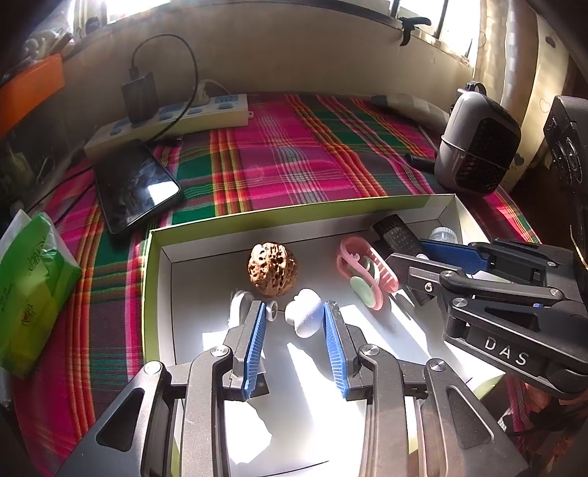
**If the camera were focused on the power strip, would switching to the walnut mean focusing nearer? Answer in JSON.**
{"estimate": "yes"}

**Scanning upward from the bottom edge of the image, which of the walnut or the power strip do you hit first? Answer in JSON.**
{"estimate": "the walnut"}

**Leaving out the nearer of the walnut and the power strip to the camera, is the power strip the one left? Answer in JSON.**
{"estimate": "yes"}

